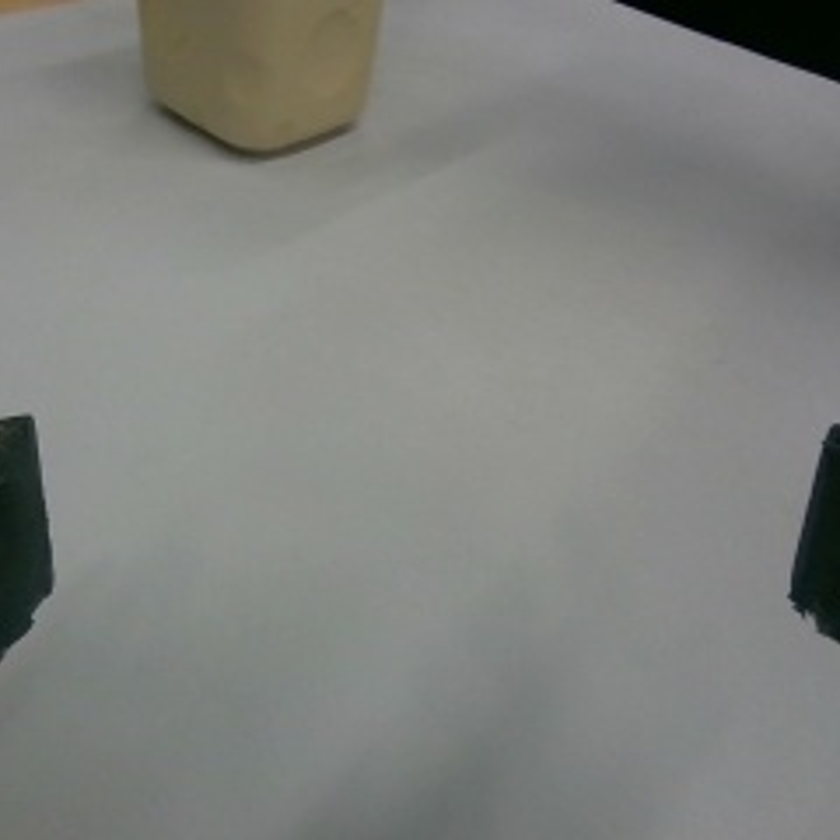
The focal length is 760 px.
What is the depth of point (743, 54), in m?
0.511
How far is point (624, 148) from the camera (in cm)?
38.1
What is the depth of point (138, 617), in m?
0.172
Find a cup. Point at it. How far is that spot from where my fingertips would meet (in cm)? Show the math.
Where the fingertips would meet: at (414, 471), depth ≈ 11.4 cm
Cup: at (264, 71), depth ≈ 29.2 cm
Ahead = object depth - fingertip depth = 29.2 - 11.4 = 17.8 cm
Right of the fingertips ≈ -4.3 cm
Down from the fingertips ≈ -14.2 cm
Total distance = sqrt(ahead^2 + right^2 + down^2) = sqrt(17.8^2 + (-4.3)^2 + (-14.2)^2) = 23.2 cm
